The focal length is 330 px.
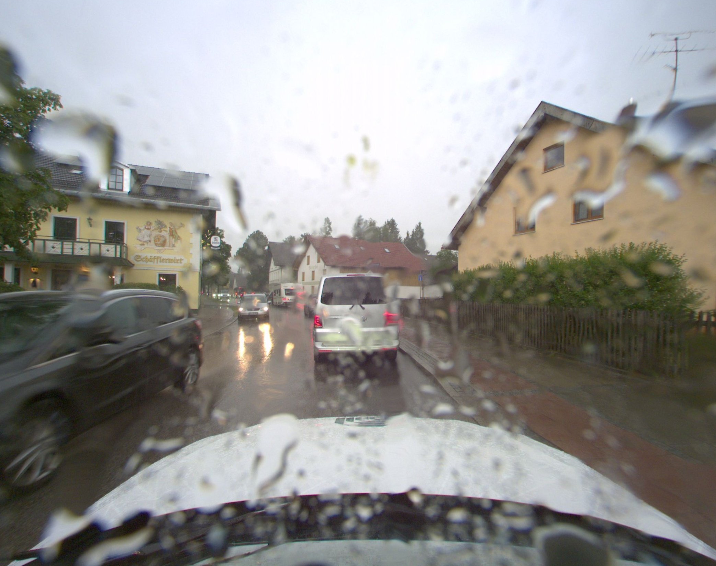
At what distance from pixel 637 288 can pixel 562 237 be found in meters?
7.85

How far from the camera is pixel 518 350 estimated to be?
790 cm

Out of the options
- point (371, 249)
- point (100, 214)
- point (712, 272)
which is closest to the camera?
point (712, 272)

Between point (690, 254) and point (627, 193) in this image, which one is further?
point (627, 193)

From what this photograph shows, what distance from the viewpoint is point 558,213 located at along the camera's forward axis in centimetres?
1273

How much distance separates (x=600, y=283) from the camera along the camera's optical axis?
5.98 metres

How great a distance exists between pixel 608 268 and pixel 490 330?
4184 millimetres

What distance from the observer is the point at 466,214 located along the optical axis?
1646cm

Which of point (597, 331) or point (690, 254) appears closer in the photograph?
point (597, 331)

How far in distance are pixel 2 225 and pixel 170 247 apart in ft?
45.3

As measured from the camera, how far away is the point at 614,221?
35.9 ft

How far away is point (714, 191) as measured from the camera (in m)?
8.80

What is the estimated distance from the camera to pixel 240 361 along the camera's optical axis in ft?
23.9

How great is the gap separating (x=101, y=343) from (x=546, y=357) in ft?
25.3

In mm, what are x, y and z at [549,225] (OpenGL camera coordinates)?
(7465, 2185, -13040)

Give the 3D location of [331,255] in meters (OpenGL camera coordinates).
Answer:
(-3.44, 3.53, -43.16)

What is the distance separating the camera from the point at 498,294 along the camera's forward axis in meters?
9.69

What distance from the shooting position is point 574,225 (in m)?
12.1

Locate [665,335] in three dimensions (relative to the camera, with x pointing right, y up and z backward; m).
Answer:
(4.71, -0.80, -5.09)

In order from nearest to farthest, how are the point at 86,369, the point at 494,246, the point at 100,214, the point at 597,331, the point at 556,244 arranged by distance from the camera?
the point at 86,369
the point at 597,331
the point at 556,244
the point at 494,246
the point at 100,214

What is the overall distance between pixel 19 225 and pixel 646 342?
12.8 m

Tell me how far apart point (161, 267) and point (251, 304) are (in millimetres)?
6308

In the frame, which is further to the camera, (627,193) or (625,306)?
(627,193)
